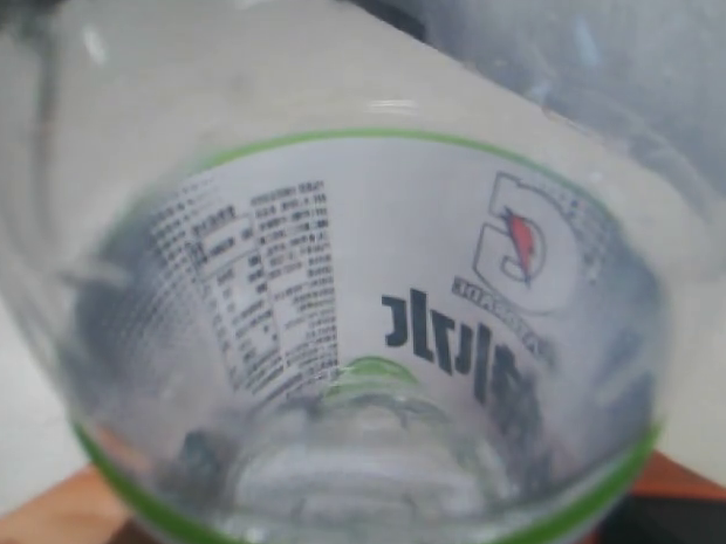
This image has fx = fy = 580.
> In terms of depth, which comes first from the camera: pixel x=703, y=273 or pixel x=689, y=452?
pixel x=689, y=452
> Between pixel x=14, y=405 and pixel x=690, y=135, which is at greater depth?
pixel x=690, y=135
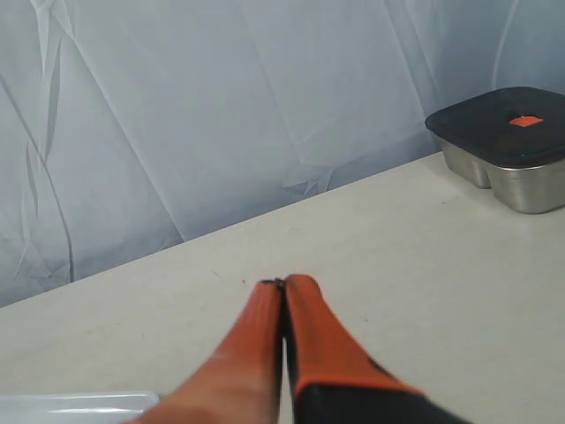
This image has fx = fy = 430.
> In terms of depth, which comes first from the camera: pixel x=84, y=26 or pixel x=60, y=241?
pixel x=84, y=26
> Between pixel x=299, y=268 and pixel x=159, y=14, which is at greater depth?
pixel x=159, y=14
